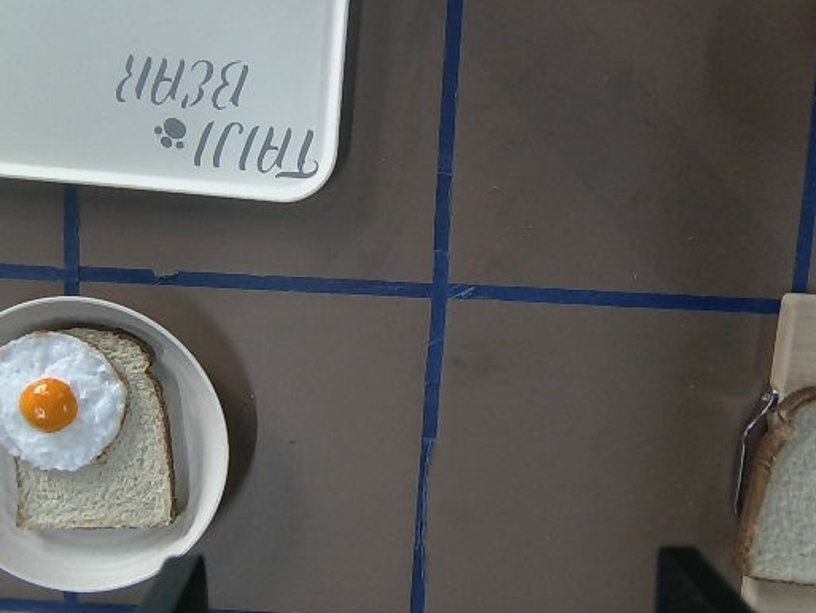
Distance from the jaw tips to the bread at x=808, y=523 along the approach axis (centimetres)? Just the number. 30.4
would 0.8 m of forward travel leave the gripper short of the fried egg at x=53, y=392 no
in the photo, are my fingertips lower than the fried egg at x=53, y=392 yes
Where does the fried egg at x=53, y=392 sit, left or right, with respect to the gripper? left
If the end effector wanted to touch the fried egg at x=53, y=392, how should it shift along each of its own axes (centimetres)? left by 21.6, down by 2.8, forward by 30.6
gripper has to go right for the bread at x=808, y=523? yes
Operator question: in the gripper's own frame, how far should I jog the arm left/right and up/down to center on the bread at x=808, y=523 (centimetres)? right by 26.9, down by 11.4
